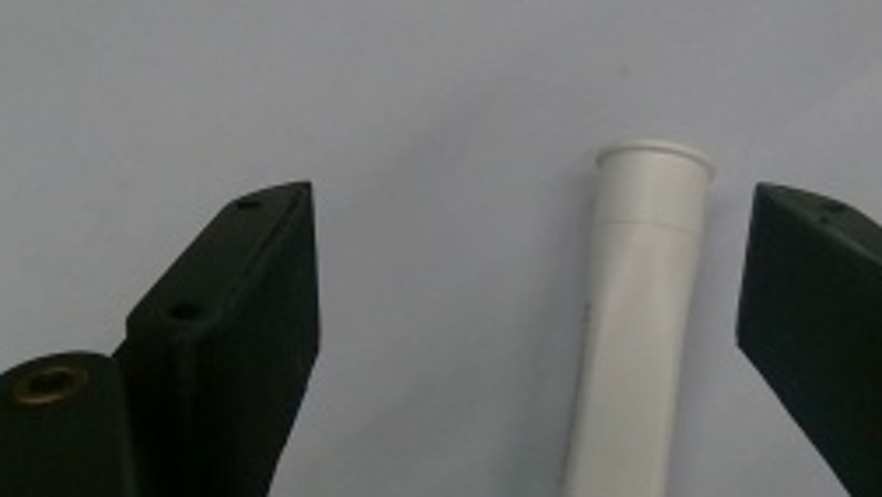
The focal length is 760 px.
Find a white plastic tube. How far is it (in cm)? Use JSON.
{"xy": [656, 173], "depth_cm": 16.1}
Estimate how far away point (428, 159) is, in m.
0.20
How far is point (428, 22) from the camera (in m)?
0.21
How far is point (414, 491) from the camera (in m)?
0.17
